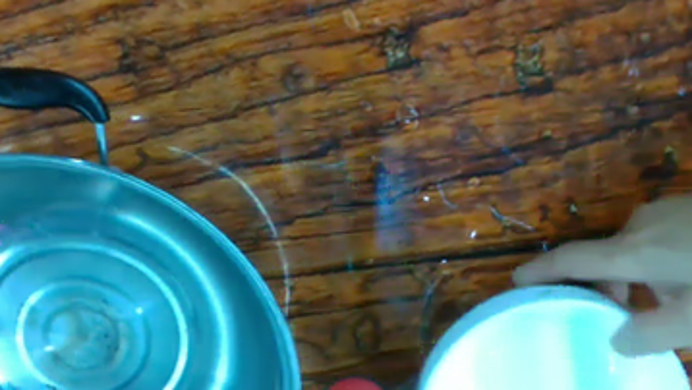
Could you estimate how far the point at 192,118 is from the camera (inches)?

approx. 19.8 in

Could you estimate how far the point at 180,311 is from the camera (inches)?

approx. 20.1 in

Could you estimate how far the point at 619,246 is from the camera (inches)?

approx. 17.0 in

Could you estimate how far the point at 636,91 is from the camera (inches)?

approx. 19.3 in

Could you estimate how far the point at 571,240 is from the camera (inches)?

approx. 20.4 in

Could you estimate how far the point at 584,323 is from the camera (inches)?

approx. 18.2 in

